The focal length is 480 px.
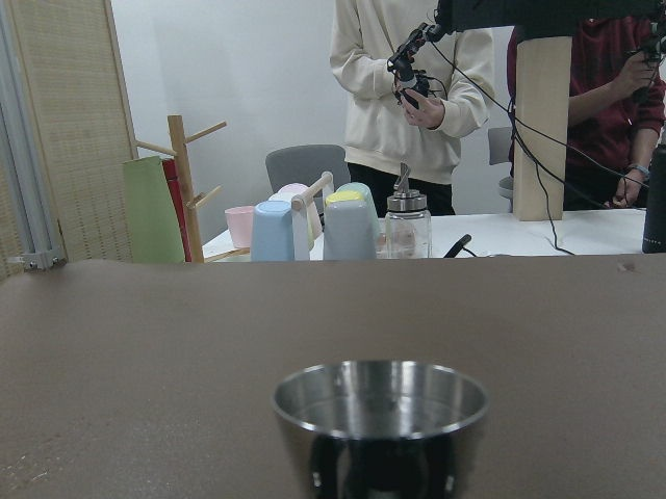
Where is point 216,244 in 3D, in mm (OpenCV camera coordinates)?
(-269, -17, 1117)

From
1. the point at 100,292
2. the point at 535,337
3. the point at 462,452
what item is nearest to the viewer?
the point at 462,452

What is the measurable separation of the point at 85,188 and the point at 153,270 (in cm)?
108.3

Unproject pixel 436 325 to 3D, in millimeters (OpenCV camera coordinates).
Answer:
(85, 61, 400)

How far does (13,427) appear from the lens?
0.302 metres

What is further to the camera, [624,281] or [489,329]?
[624,281]

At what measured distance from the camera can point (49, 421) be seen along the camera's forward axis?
0.307 m

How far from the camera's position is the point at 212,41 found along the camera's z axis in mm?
2328

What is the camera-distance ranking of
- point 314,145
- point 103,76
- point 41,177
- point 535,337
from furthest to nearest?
point 314,145 → point 103,76 → point 41,177 → point 535,337

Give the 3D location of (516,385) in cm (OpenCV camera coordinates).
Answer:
(11.7, 8.5, 31.0)

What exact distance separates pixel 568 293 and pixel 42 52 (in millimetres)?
1492

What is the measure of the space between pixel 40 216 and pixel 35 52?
987 mm

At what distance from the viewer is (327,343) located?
38.3 centimetres

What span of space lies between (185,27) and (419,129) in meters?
1.450

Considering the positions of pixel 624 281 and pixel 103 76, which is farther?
pixel 103 76

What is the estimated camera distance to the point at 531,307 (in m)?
0.421

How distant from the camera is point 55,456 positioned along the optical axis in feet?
0.896

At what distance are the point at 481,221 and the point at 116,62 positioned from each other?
4.297ft

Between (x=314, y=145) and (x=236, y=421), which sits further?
(x=314, y=145)

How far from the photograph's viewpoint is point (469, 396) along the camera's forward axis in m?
0.287

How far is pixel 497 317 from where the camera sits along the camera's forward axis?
40.7cm

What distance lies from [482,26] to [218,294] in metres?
0.860

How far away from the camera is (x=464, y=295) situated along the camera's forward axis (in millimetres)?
457
